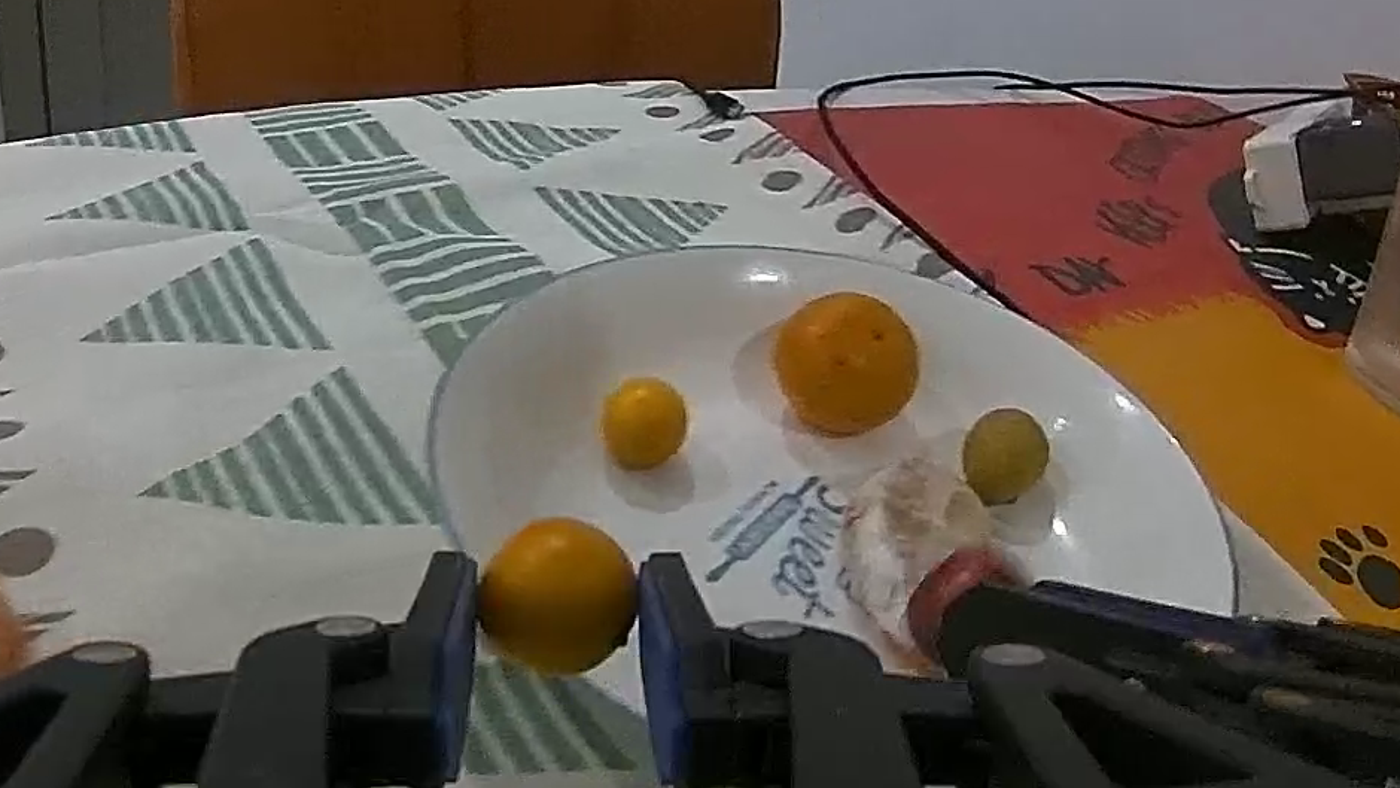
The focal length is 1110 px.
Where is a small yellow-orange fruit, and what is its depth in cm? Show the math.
Position in the image: (645, 422)
Endpoints: (644, 377), (644, 472)
Apparent size = 472 - 377 = 95 px
Actual size ~ 2.6 cm
Depth = focal length * actual size / apparent size = 1110 * 2.6 / 95 = 30.4 cm
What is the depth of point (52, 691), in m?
0.09
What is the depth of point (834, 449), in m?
0.32
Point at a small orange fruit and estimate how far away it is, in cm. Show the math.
Position in the image: (560, 593)
Endpoints: (557, 519), (557, 675)
Apparent size = 675 - 519 = 156 px
Actual size ~ 2.0 cm
Depth = focal length * actual size / apparent size = 1110 * 2.0 / 156 = 14.2 cm
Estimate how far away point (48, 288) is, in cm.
34.8
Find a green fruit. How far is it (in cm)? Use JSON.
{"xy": [1003, 452], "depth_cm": 29.2}
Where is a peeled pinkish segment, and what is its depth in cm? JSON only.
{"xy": [903, 531], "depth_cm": 25.8}
